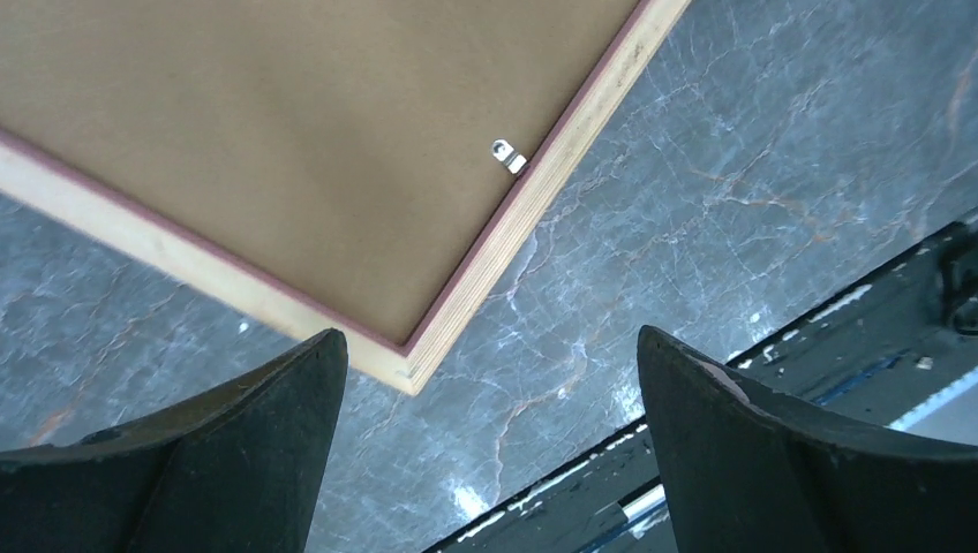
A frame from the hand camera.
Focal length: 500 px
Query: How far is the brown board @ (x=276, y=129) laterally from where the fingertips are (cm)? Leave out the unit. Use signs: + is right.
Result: -8.7
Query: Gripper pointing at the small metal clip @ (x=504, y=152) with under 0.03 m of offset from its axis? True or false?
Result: True
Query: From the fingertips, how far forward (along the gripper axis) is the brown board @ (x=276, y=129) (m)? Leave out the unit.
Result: 0.095
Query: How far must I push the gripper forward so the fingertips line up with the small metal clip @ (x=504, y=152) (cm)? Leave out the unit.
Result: 10.8
